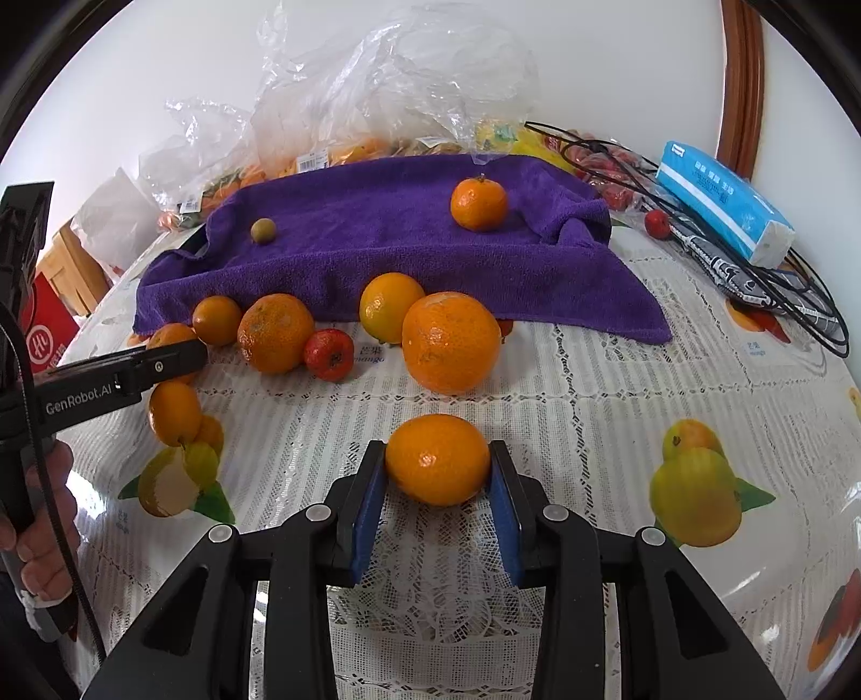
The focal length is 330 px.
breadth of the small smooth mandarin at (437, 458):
1.3 inches.
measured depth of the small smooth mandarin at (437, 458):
3.9 inches.
